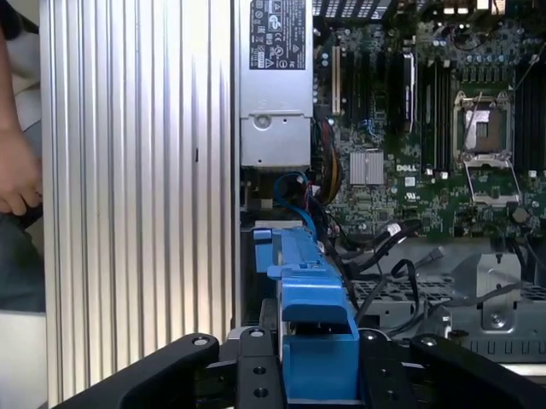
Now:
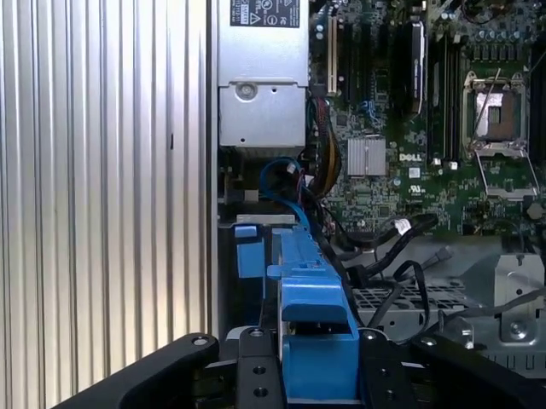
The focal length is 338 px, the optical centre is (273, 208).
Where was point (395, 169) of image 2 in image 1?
[392, 178]
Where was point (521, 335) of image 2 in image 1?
[500, 324]
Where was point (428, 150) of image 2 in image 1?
[422, 161]
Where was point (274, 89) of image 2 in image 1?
[285, 120]
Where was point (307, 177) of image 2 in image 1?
[314, 187]
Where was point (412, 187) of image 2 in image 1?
[408, 194]
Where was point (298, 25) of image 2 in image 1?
[304, 68]
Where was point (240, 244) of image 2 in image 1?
[257, 244]
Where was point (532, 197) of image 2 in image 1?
[516, 203]
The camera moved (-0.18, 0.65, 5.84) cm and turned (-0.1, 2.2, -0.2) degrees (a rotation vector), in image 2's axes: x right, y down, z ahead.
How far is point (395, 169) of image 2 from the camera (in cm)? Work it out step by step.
Same point in image 1: (392, 178)
Lens distortion: small
Corrected for the turn = (392, 178) rotated by (0.1, -2.2, 0.2) degrees = (378, 178)
Parallax in x = 378 − 395 = -17 px
Pixels from centre = 378 − 273 = 105 px
Depth = (focal length × move right − pixels from centre × move ahead) ÷ parallax = (338 × (-0.18) − 105 × 5.84) ÷ (-17) = (-60.84 − 613.2) ÷ (-17) = -674.04 ÷ (-17) = 39.6 cm
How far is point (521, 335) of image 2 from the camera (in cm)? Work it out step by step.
Same point in image 1: (500, 324)
Lens distortion: small
Corrected for the turn = (500, 324) rotated by (0.1, -2.2, 0.2) degrees = (481, 321)
Parallax in x = 481 − 521 = -40 px
Pixels from centre = 481 − 273 = 208 px
Depth = (focal length × move right − pixels from centre × move ahead) ÷ parallax = (338 × (-0.18) − 208 × 5.84) ÷ (-40) = (-60.84 − 1214.72) ÷ (-40) = -1275.56 ÷ (-40) = 31.9 cm
